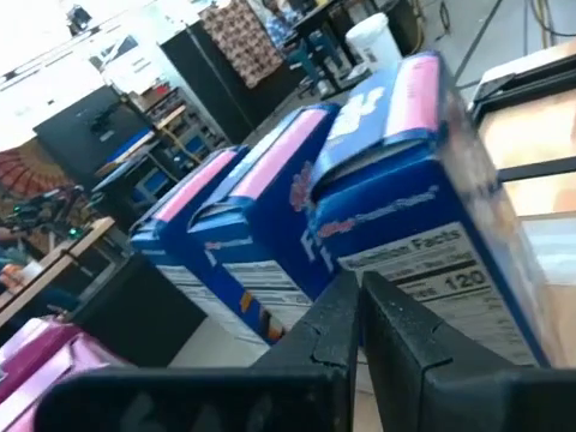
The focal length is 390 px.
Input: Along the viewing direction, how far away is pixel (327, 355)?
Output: 0.06 m
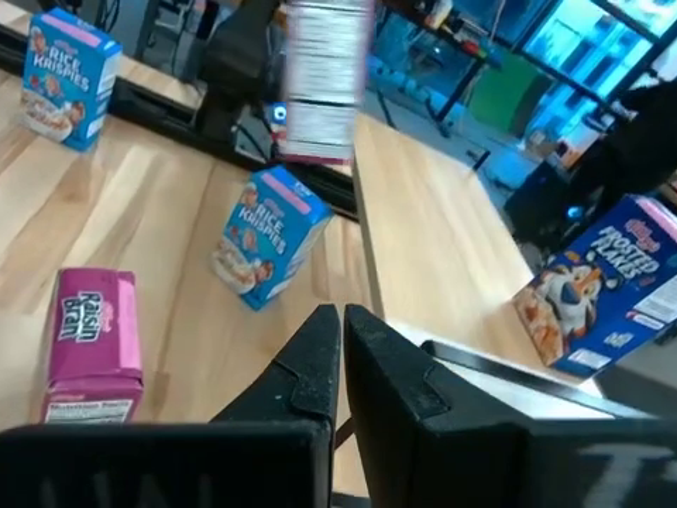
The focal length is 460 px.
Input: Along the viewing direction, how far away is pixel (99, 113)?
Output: 0.48 m
